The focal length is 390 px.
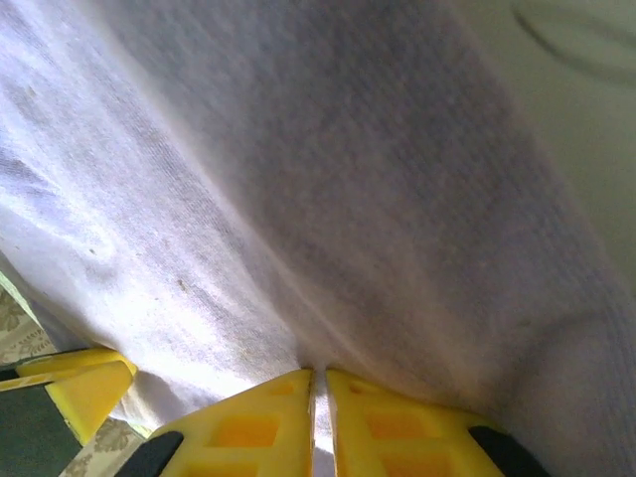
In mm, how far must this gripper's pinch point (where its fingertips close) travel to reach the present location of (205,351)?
63

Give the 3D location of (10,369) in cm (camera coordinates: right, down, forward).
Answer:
(-18.0, 7.6, 22.2)

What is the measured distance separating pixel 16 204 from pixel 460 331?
0.671 feet

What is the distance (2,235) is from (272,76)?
0.224 metres

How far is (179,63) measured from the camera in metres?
0.071

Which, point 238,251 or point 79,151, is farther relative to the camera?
point 79,151

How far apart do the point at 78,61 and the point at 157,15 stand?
0.043m

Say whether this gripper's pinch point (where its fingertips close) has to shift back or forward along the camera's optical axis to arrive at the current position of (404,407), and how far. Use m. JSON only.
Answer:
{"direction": "back", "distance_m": 0.022}

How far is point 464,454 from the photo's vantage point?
5.7 cm

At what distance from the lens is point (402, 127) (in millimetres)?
59

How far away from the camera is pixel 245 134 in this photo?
0.073 metres

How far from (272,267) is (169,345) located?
3.74 inches

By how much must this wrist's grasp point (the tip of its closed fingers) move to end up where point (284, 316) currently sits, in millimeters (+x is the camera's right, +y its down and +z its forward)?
(-10, -16, 5)

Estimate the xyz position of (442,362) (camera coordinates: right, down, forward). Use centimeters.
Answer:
(2.4, 2.4, 7.5)

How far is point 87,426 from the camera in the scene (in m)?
0.195

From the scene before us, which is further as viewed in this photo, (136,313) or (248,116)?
(136,313)

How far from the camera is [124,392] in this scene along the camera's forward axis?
0.701 ft

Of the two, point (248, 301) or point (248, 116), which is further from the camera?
point (248, 301)

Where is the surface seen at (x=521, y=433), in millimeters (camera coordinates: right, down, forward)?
(38, 37, 73)

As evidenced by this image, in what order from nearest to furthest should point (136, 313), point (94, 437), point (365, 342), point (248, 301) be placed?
point (365, 342) → point (248, 301) → point (136, 313) → point (94, 437)

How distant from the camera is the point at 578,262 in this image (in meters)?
0.056

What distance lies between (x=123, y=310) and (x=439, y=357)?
0.497 feet

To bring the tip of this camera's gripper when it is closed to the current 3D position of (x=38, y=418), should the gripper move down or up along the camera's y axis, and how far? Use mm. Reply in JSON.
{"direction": "down", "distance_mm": 51}

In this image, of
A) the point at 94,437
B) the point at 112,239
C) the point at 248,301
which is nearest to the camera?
the point at 248,301

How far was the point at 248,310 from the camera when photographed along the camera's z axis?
107mm

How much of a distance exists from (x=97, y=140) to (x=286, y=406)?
9.2cm

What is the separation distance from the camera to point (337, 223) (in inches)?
2.90
